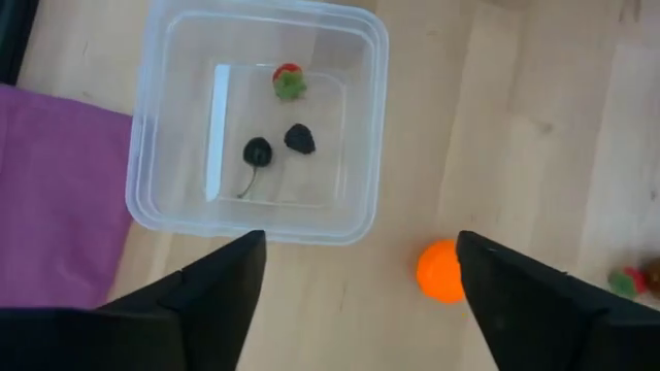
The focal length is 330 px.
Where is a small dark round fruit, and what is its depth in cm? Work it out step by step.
Pixel: (299, 139)
Edges: (300, 124), (300, 152)
Size in pixels = 152 - 124 = 28 px
True size ~ 2.3 cm
Depth = focal length * true size / size in pixels = 330 * 2.3 / 28 = 27.1 cm
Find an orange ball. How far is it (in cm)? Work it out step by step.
Pixel: (438, 267)
Edges: (433, 244), (443, 302)
Size in pixels = sqrt((443 - 433)**2 + (302 - 244)**2) = 59 px
True size ~ 4.8 cm
Depth = focal length * true size / size in pixels = 330 * 4.8 / 59 = 26.8 cm
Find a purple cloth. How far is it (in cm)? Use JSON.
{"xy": [65, 217], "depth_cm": 27.1}
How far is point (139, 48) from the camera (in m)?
0.291
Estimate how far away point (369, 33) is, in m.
0.237
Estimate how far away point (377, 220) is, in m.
0.298
